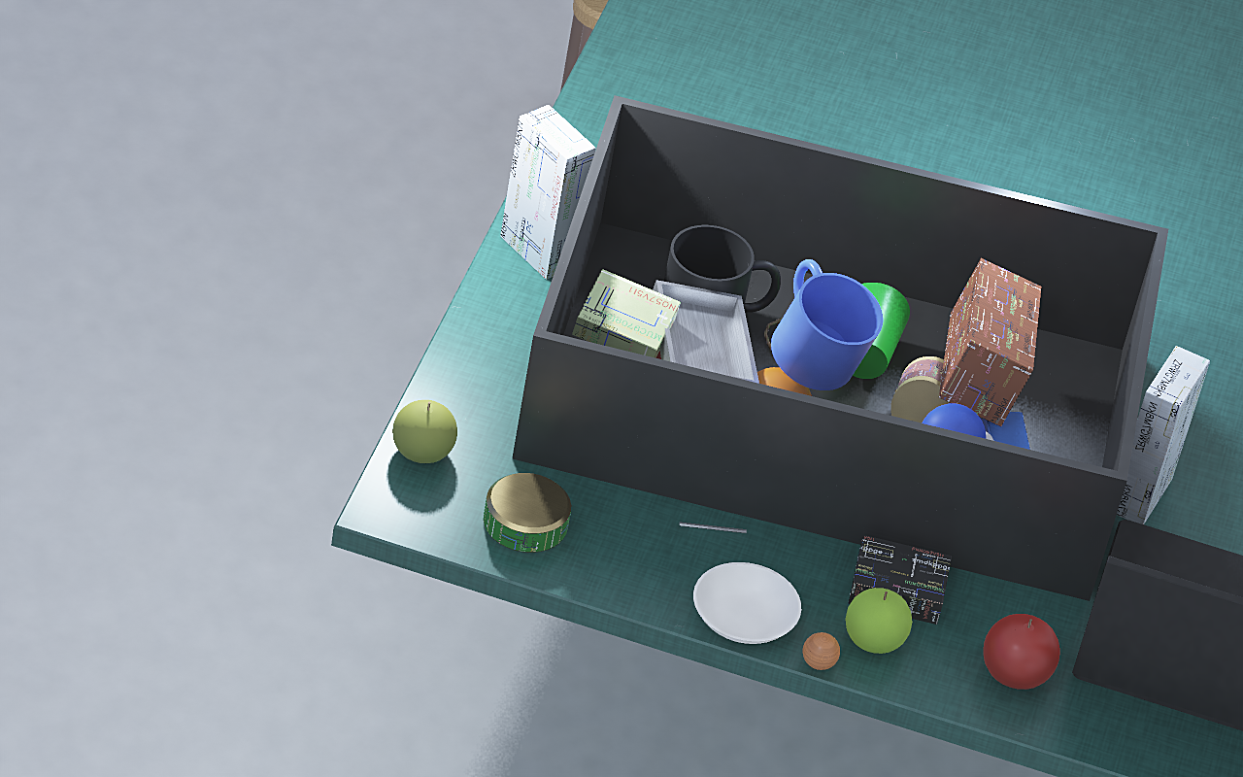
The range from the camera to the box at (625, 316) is 4.23 m.
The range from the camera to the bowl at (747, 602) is 4.11 m.
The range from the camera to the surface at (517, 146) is 4.38 m.
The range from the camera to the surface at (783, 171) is 4.41 m.
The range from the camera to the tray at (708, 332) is 4.28 m.
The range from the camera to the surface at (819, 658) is 4.04 m.
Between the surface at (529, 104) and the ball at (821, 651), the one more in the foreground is the ball at (821, 651).
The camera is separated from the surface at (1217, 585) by 4.22 m.
